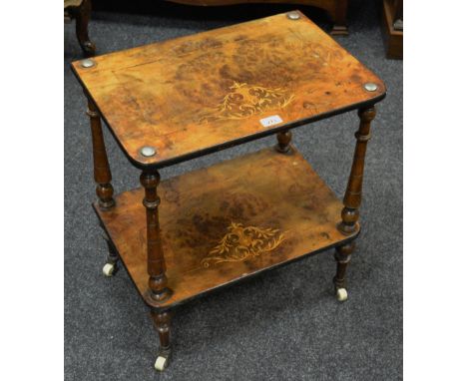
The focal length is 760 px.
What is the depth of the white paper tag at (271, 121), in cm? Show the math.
Endpoints: (260, 123), (281, 118)
Physical span: about 5.3 cm
Apparent span = sqrt((281 - 260)^2 + (123 - 118)^2) = 22 px
Depth = focal length * physical span / apparent span = 760 * 5.3 / 22 = 183.1 cm
